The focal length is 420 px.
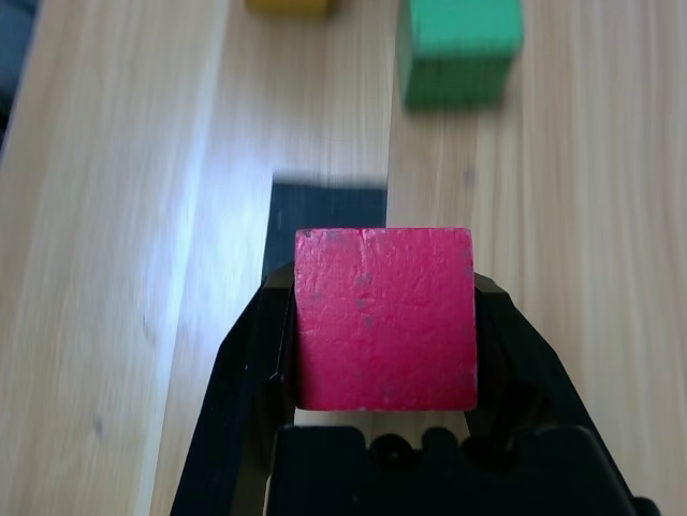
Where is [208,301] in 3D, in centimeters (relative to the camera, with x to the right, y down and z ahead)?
(-5.3, 1.8, 17.4)

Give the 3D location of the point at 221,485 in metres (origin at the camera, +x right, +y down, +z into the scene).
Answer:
(-0.017, 0.034, 0.062)

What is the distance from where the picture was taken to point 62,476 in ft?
0.496

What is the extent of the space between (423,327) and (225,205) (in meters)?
0.117

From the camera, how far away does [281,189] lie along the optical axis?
184 mm

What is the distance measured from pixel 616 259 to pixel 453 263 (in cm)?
10.5

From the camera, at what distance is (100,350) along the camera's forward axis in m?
0.164

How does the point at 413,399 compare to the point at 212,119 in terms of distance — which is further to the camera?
the point at 212,119

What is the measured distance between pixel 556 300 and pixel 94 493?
18.4 centimetres

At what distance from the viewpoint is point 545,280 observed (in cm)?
16.4

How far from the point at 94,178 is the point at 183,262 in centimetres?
5.8

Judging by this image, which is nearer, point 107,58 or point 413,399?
point 413,399

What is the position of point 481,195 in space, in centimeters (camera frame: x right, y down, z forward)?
(6.1, -2.7, 18.0)

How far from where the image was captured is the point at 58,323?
16.7 cm

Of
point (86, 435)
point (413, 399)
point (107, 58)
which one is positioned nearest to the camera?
point (413, 399)

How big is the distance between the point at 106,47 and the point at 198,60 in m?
0.047

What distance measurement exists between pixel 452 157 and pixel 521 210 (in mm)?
37

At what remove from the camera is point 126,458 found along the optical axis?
154mm

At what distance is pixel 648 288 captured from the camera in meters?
0.160

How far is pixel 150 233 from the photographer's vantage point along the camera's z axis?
182 millimetres

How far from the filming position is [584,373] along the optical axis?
15.3 centimetres

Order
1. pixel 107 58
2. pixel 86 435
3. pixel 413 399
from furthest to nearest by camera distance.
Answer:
1. pixel 107 58
2. pixel 86 435
3. pixel 413 399

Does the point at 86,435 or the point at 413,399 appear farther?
the point at 86,435
